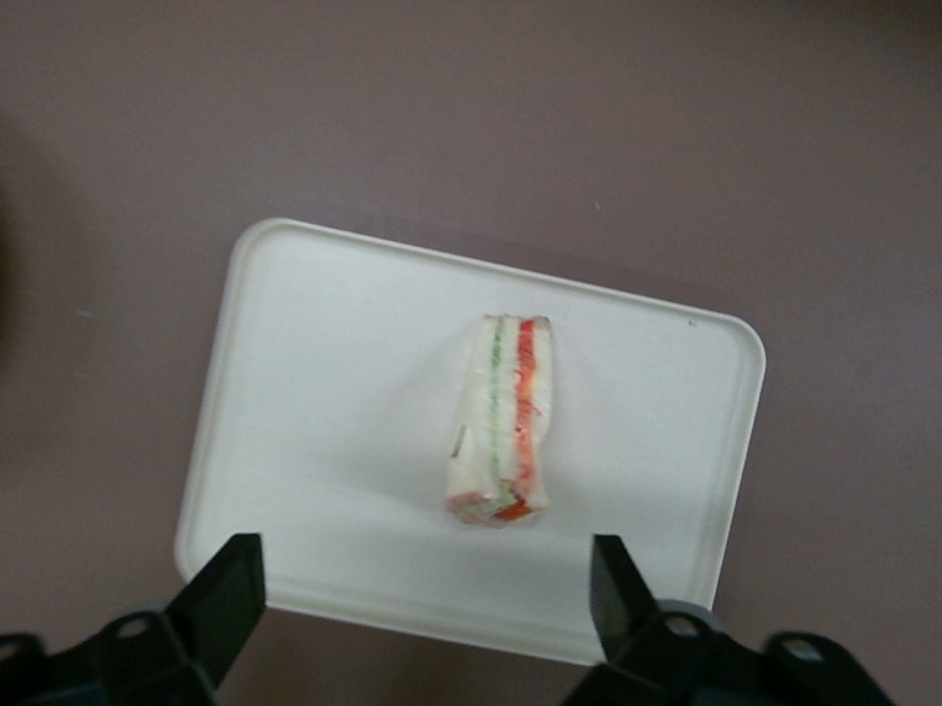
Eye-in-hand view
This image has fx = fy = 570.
In photo terms, if a rope tied to the cream tray at <323, 383> is pulled leftwards, does the cream tray at <323, 383> move away from the centre or toward the centre?
A. toward the centre B. away from the centre
B
Would a photo of the sandwich taken from the same distance as one of the cream tray at <323, 383> show it larger?
A. yes B. no
B
Would the gripper need to open wider for the cream tray at <323, 383> than for the sandwich?
A. yes B. no
A
